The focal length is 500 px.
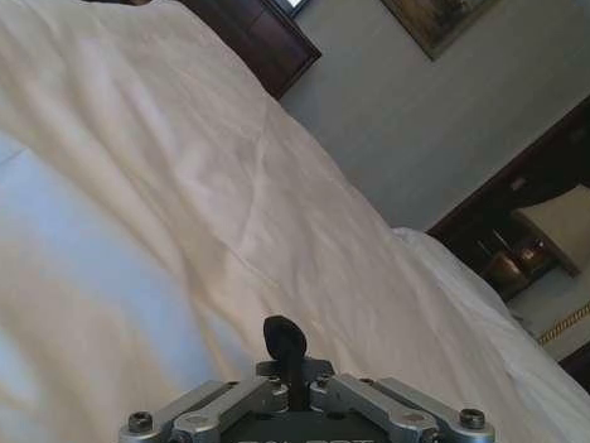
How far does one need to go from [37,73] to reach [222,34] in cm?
269.6

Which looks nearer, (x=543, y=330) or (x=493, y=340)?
(x=493, y=340)

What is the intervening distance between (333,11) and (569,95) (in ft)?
5.716

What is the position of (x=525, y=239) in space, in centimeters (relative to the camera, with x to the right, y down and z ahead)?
(121.2, 9.7, 269.7)

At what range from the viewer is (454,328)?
86.5 cm

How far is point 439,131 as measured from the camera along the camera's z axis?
3615 millimetres

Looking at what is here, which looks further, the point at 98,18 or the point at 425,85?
the point at 425,85

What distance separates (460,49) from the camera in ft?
11.264

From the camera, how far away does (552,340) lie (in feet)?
7.793

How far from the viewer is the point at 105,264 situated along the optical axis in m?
0.215

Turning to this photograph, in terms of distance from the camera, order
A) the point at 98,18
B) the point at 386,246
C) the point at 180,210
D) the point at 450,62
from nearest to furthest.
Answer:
the point at 180,210
the point at 98,18
the point at 386,246
the point at 450,62

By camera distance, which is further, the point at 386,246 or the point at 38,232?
the point at 386,246

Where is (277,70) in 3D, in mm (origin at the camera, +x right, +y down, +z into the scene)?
(-102, -868, 2925)

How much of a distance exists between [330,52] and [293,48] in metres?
0.554

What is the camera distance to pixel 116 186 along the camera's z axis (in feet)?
0.882

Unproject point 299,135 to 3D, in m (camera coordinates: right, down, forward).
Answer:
(0.009, -0.207, 1.234)

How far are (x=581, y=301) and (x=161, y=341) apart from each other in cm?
264.4

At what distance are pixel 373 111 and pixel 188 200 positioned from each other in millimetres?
3304

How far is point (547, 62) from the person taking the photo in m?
3.510

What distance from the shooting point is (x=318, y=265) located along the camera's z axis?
19.63 inches

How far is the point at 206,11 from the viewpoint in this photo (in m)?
2.779

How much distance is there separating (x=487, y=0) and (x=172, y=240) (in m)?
3.616

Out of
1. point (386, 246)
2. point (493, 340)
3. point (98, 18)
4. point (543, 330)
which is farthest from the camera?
point (543, 330)
